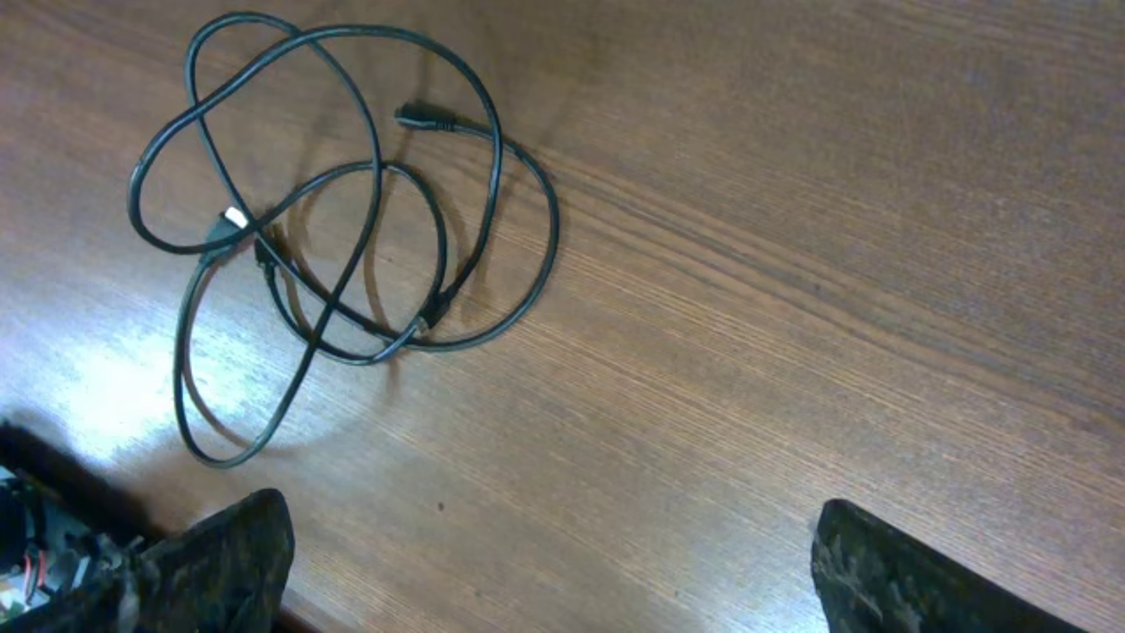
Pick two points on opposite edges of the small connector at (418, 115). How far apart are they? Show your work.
Actual size ≈ 4.3 cm
Edges: (396, 114), (457, 117)
Size in pixels = √((457 − 396)² + (117 − 114)²) = 61 px
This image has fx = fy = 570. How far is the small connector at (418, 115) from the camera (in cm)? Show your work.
Depth = focal length × actual size ÷ size in pixels = 570 × 4.3 ÷ 61 = 40.2 cm
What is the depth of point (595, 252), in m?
0.350
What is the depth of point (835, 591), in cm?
8.8
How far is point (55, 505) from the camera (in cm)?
40.5
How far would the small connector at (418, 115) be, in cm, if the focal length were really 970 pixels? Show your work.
Depth = focal length × actual size ÷ size in pixels = 970 × 4.3 ÷ 61 = 68.4 cm
